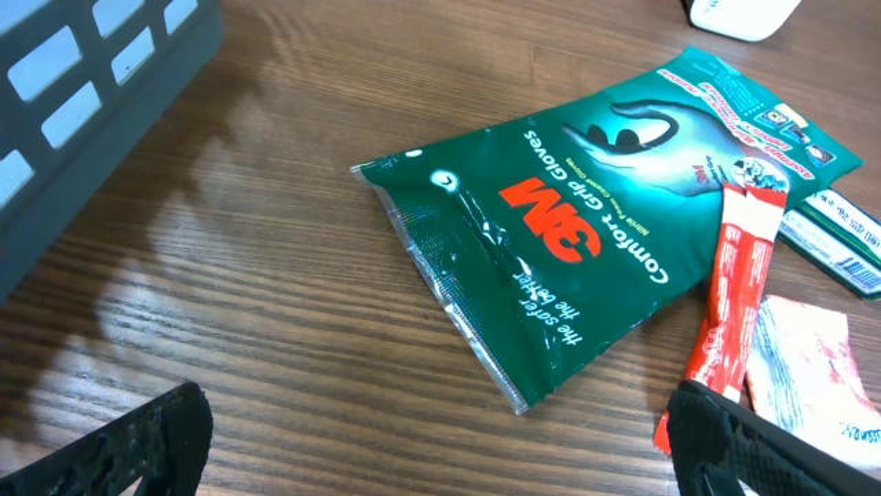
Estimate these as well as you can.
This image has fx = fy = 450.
the green bag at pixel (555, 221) depth along approach from fingertips: 13.8 centimeters
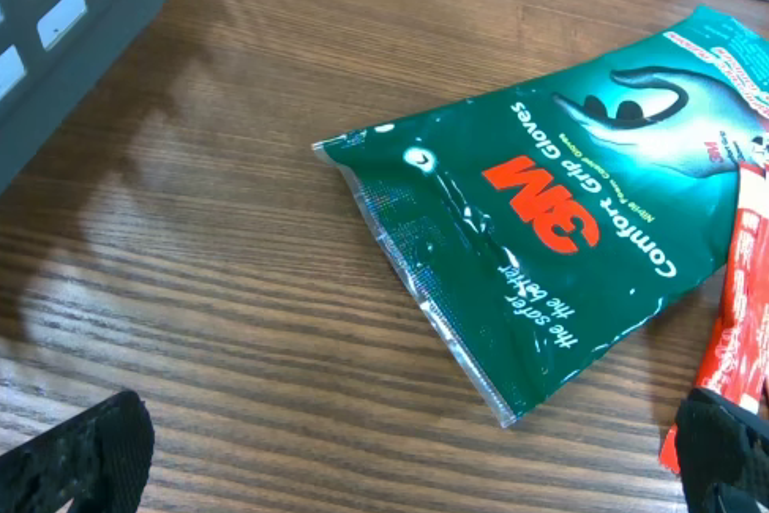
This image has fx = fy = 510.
the green bag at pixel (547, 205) depth along approach from fingertips: 13.8 centimeters
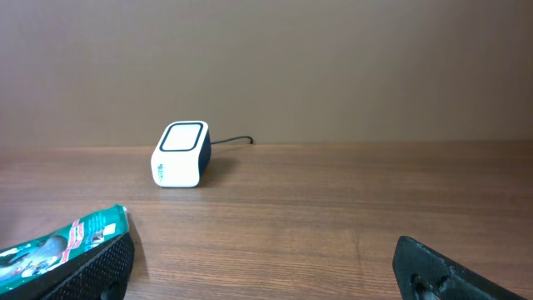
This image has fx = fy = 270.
the green bag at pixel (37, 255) depth along approach from fingertips: 16.8 centimeters
